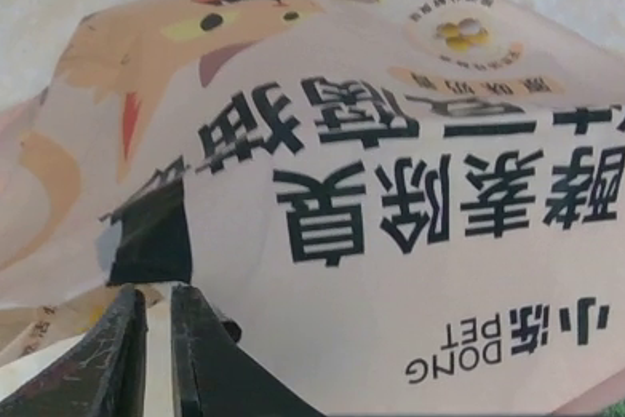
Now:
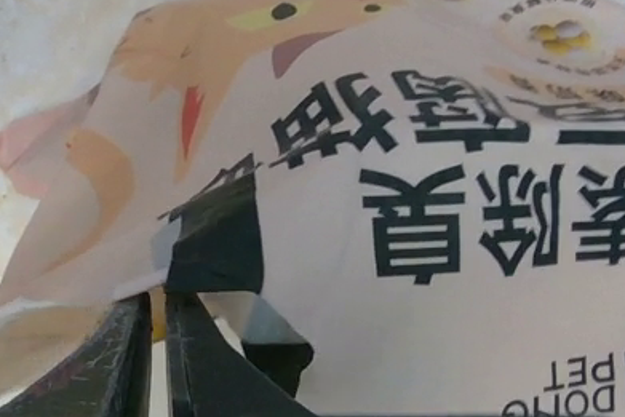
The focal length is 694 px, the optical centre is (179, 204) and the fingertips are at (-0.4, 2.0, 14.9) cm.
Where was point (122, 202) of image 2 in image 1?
[69, 202]
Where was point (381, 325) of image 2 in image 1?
[298, 302]
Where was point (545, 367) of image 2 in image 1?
[441, 329]
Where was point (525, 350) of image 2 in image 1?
[422, 316]
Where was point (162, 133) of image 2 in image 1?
[105, 136]
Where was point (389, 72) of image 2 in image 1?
[299, 80]
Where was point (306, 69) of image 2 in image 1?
[228, 78]
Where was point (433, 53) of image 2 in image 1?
[343, 58]
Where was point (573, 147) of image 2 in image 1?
[457, 140]
